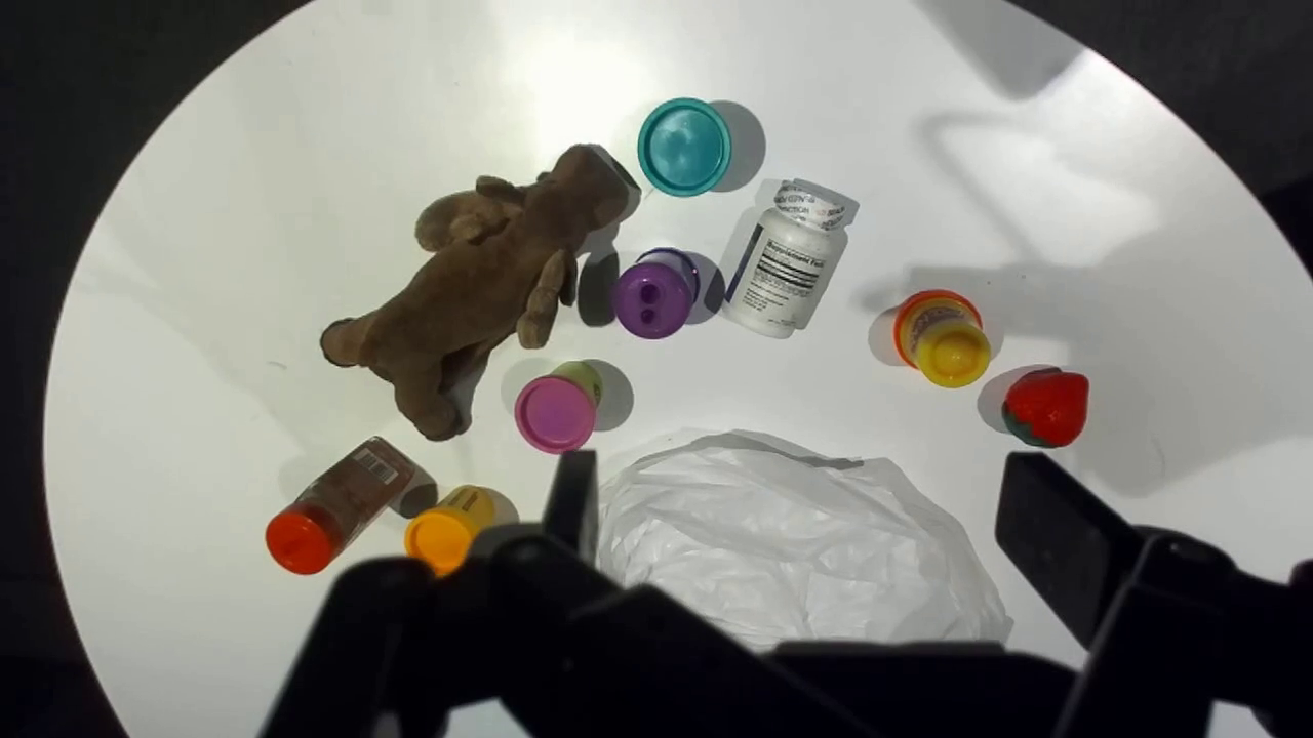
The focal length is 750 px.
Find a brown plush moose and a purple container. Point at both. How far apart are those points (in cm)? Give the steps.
Brown plush moose: at (463, 287), depth ≈ 44.1 cm
Purple container: at (654, 297), depth ≈ 42.5 cm
Gap in the image plane ≈ 11.3 cm
Depth gap = 44.1 - 42.5 = 1.6 cm
Total distance = sqrt(gap in the image plane^2 + depth gap^2) = sqrt(11.3^2 + 1.6^2) = 11.4 cm
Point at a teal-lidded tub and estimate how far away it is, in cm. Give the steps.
Location: (684, 146)
Edges: (684, 97), (684, 197)
Size in pixels = 197 - 97 = 100 px
Real size ≈ 5.1 cm
Depth = focal length * real size / size in pixels = 750 * 5.1 / 100 = 38.2 cm
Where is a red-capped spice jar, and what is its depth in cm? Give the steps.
Location: (343, 502)
Edges: (278, 562), (397, 449)
Size in pixels = sqrt((397 - 278)^2 + (562 - 449)^2) = 164 px
Real size ≈ 11.1 cm
Depth = focal length * real size / size in pixels = 750 * 11.1 / 164 = 50.8 cm
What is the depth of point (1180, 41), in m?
1.178
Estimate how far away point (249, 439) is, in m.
0.571
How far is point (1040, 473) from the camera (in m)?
0.144
